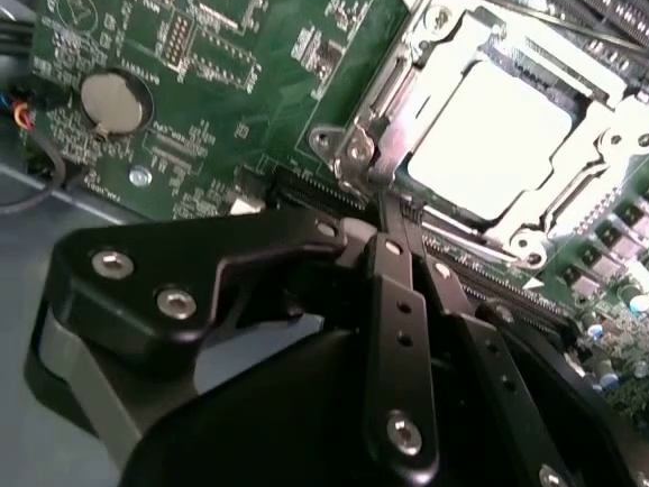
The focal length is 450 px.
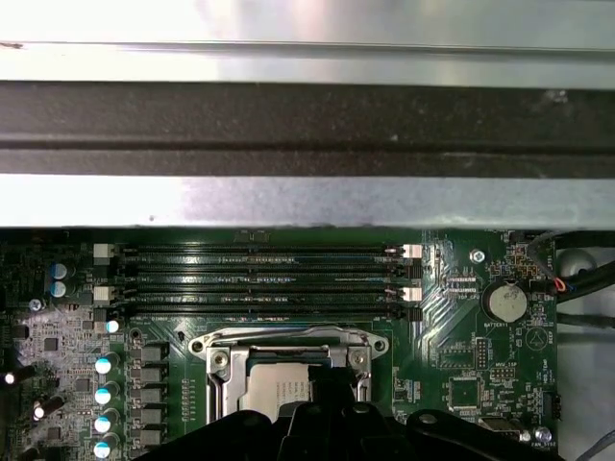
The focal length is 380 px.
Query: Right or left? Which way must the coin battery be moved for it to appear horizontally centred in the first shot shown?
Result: right
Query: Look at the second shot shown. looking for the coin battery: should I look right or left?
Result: right
